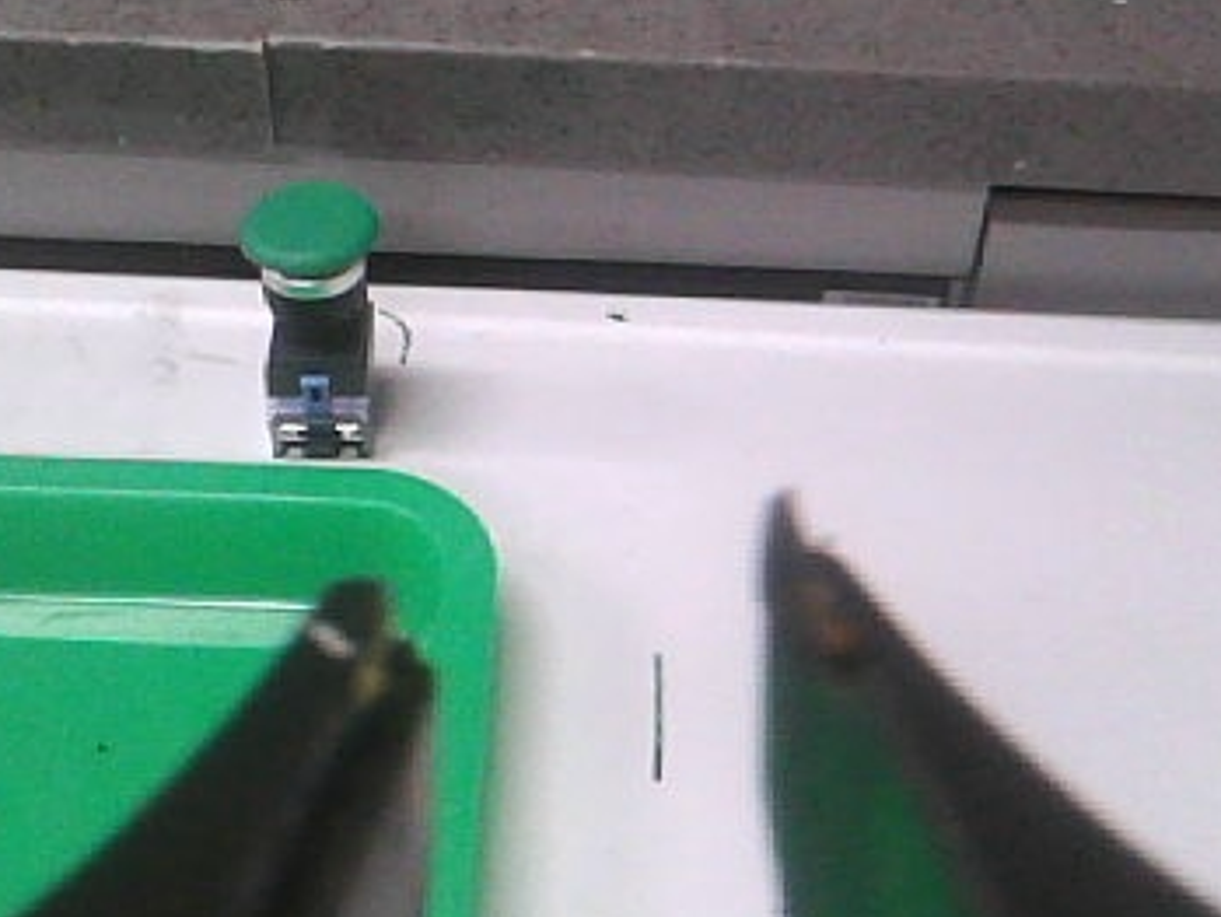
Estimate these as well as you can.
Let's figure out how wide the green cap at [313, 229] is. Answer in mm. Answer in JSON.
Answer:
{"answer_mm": 36}
